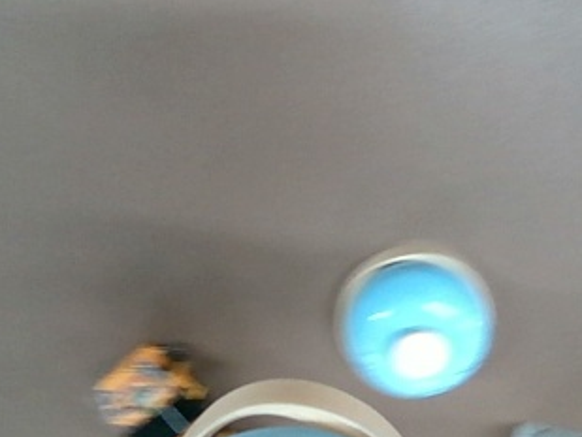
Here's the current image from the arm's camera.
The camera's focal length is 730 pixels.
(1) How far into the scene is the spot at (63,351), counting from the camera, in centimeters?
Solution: 34.5
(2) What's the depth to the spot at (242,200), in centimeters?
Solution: 31.6
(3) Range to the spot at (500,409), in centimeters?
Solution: 32.9
